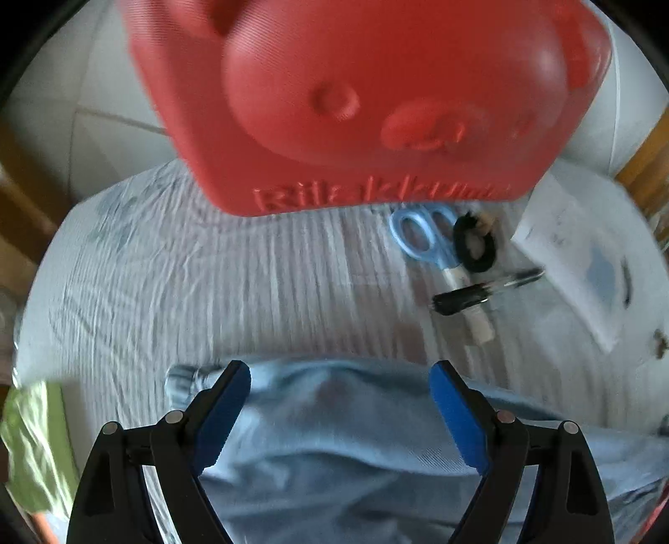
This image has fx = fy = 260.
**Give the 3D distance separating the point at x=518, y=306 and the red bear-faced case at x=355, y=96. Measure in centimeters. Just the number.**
18.4

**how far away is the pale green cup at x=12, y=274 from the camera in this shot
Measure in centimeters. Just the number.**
can't see any pale green cup

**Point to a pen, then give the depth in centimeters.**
x=481, y=293, 16.6cm

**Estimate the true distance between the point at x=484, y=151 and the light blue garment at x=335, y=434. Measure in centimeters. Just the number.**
19.3

